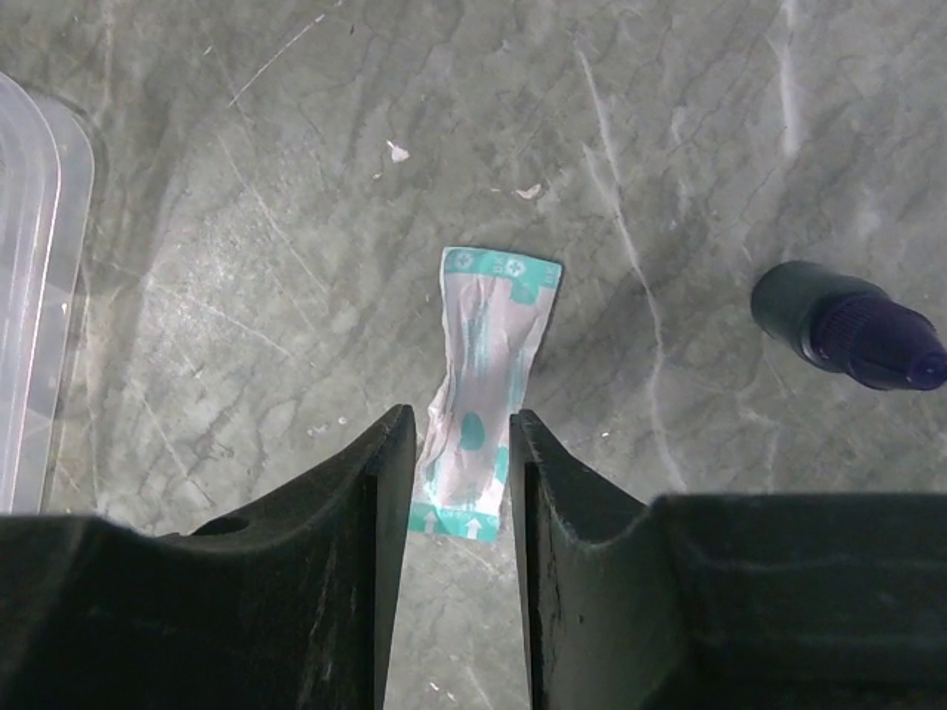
1. How far forward must the end effector still travel before its fingertips draw even with the white-and-teal packet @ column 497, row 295? A rough figure will do.
0.03 m.
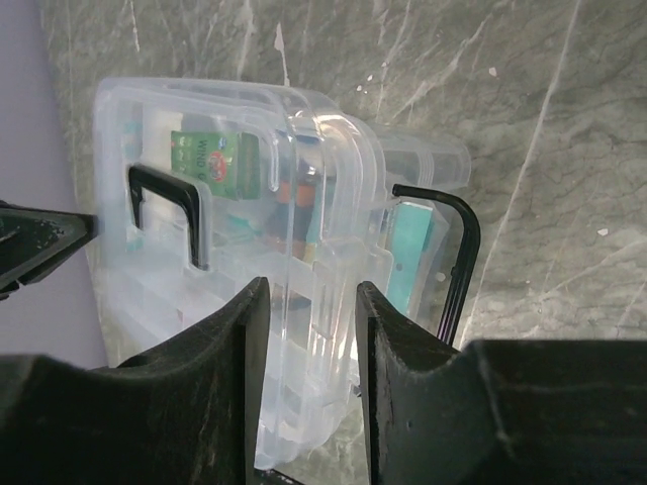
2. How far forward must the end effector still travel before its fingertips draw even with the green packet? A rough figure will do.
0.07 m.
